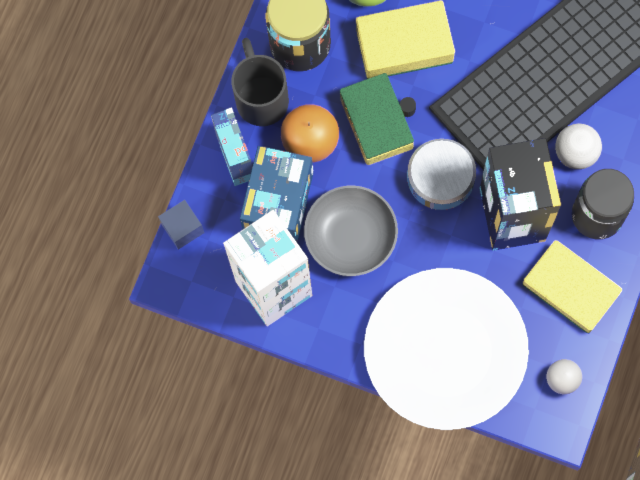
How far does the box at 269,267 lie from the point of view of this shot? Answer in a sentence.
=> The range from the camera to the box at 269,267 is 192cm.
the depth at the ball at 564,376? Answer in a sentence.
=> The distance between the lens and the ball at 564,376 is 204cm.
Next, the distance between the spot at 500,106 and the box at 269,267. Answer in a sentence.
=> The spot at 500,106 and the box at 269,267 sit about 42cm from each other.
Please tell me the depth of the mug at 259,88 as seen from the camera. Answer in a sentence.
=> From the viewpoint of this photo, the mug at 259,88 is 218cm away.
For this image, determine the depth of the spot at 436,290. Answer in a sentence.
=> The spot at 436,290 lies at roughly 210cm from the camera.
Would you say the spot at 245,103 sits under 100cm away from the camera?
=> no
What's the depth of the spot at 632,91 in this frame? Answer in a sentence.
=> From the viewpoint of this photo, the spot at 632,91 is 217cm away.
